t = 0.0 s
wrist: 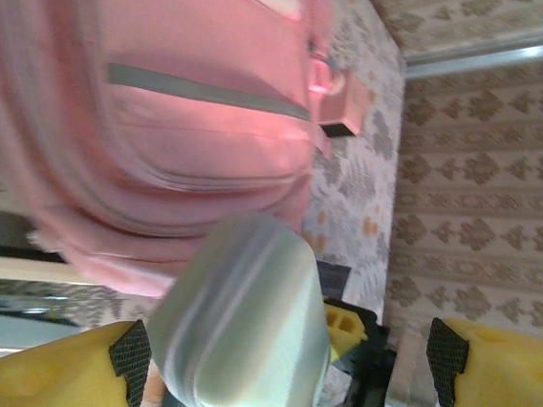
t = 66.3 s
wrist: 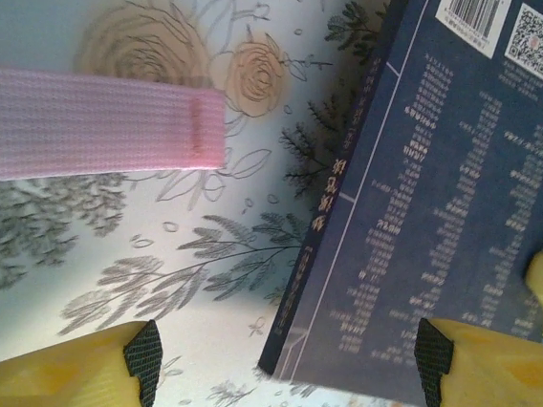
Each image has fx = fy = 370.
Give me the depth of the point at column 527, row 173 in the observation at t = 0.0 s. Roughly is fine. 29 inches
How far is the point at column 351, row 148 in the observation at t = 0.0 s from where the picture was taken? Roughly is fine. 24 inches
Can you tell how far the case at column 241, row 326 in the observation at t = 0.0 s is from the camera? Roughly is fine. 5 inches
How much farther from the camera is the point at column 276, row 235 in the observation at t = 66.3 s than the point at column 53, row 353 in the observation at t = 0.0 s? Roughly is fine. 3 inches
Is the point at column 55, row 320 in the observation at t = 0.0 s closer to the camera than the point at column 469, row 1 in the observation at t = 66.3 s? no
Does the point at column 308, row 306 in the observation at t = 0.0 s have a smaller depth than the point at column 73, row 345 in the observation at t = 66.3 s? no
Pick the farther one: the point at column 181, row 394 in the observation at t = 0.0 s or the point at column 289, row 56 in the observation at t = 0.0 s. the point at column 289, row 56 in the observation at t = 0.0 s
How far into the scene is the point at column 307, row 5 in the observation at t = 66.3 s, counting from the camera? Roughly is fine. 6 inches
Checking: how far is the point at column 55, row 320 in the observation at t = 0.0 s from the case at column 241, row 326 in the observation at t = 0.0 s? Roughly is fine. 6 inches
